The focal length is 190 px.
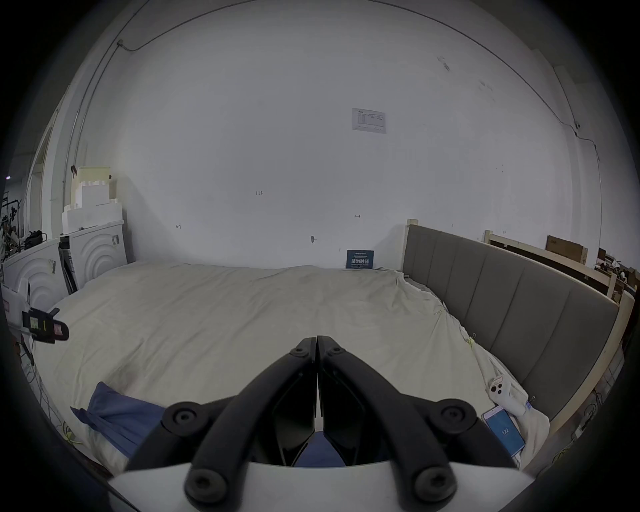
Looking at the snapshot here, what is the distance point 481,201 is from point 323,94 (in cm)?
142.3

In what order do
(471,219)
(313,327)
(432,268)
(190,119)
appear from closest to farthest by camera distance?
(313,327) < (432,268) < (190,119) < (471,219)

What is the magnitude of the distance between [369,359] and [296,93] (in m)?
1.425

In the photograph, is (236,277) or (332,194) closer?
(236,277)

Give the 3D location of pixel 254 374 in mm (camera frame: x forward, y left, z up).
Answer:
(382, 158, -284)

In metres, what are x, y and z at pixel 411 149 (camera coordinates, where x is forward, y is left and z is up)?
(1.029, -0.603, 0.709)

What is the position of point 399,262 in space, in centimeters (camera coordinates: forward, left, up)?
(122.8, -54.4, -4.1)

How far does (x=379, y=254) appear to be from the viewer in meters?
1.209

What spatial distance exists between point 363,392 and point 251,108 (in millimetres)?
1411

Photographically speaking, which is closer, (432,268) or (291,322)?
(291,322)

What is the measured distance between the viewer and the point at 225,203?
109.2 centimetres

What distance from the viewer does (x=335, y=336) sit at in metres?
0.540

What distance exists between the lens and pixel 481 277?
467 millimetres

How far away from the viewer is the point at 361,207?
1130mm

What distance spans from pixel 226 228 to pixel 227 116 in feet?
2.544

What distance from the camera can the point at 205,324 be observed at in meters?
0.531

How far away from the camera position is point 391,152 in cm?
103.6

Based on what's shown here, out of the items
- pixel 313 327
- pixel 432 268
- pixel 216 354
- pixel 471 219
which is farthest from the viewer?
pixel 471 219

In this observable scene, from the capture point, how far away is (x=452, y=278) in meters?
0.627

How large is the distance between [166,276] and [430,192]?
1.741 meters

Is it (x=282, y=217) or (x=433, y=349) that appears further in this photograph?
(x=282, y=217)

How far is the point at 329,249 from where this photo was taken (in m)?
1.192

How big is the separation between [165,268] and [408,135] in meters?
1.840
